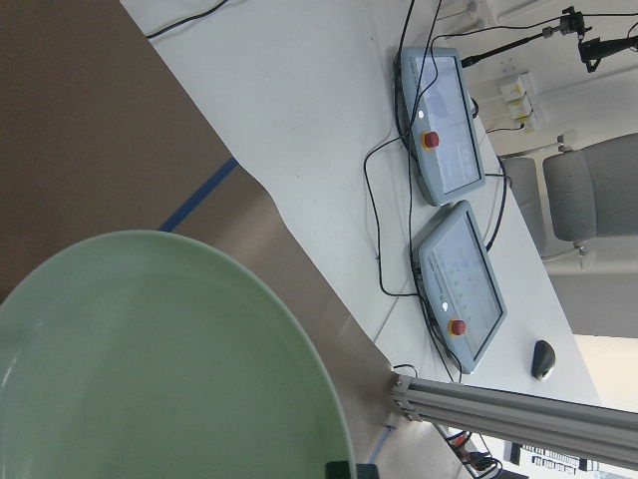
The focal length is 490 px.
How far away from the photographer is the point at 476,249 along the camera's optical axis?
0.999 metres

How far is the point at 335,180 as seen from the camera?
74.3 cm

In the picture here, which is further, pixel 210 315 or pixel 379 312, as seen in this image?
pixel 379 312

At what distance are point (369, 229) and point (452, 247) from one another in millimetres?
219

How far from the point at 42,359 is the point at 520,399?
1.520ft

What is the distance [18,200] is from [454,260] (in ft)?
2.383

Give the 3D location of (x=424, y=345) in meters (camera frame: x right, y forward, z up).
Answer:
(0.111, 0.881, -0.191)

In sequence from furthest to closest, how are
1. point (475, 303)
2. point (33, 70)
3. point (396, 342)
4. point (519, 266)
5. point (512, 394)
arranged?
point (519, 266), point (475, 303), point (396, 342), point (512, 394), point (33, 70)

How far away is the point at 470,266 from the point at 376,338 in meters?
0.290

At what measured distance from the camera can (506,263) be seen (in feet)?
3.721

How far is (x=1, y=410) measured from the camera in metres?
0.206

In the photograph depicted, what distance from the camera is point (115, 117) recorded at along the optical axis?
1.358ft

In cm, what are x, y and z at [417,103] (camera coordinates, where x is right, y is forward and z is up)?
(9.9, 88.6, 24.8)

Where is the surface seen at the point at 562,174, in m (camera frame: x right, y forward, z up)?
(0.873, 2.124, 0.286)

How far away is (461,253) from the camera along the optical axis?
3.144 feet

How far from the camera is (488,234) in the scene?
1089 mm

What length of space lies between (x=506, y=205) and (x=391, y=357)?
21.46 inches

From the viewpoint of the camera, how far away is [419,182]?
913 mm

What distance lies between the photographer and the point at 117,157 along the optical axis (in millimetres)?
414

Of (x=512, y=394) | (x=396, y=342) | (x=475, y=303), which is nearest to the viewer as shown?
(x=512, y=394)

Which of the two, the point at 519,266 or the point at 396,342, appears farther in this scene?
the point at 519,266

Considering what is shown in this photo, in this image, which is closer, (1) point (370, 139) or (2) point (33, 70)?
(2) point (33, 70)

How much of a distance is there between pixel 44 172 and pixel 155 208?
0.089m
